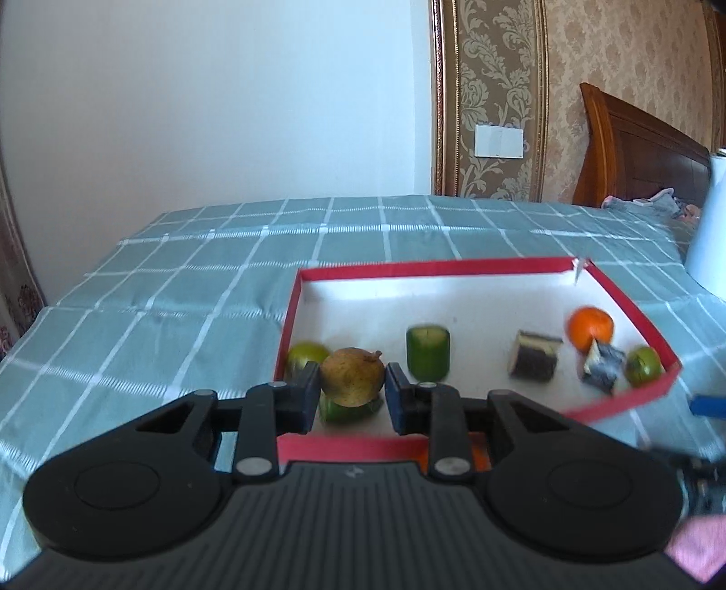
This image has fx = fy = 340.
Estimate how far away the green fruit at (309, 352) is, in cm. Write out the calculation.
Actual size ≈ 2.8 cm
Endpoints: (286, 367), (322, 345)
Size in pixels = √((322 - 286)² + (367 - 345)²) = 42 px
Depth = focal length · actual size / size in pixels = 340 · 2.8 / 42 = 22.7 cm
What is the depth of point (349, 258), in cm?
41.0
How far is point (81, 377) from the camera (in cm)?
22.8
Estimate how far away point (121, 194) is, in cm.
71.3
